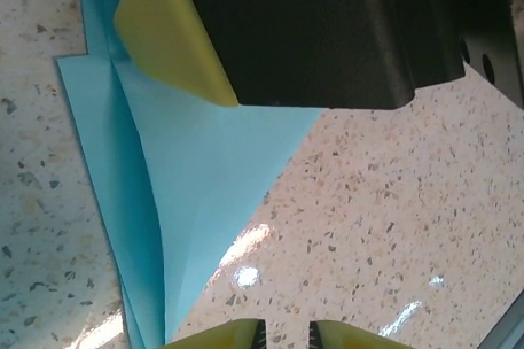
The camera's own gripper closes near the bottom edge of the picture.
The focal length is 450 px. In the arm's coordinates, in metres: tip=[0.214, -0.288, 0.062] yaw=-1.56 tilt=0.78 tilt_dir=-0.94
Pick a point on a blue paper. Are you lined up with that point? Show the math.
Blue paper: at (184, 165)
Going straight down, the gripper lands at: (181, 283)
Offset right in the picture: about 0.001 m
Offset up in the picture: about 0.036 m
Picture right, in the arm's axes = (cos(yaw), sin(yaw)) = (cos(-1.56), sin(-1.56)) = (0.011, -1.000)
Picture up, in the arm's axes = (-sin(yaw), cos(yaw)) = (1.000, 0.011)
Move = offset right * picture right + offset up * picture up = 0.001 * (0.011, -1.000) + 0.036 * (1.000, 0.011) = (0.036, -0.001) m
Target = tip + move = (0.214, -0.288) + (0.036, -0.001) = (0.250, -0.289) m
Distance to move = sqrt(0.036^2 + (-0.001)^2) = 0.036 m
Lined up (within 0.02 m)? 0.036 >= 0.02, so no
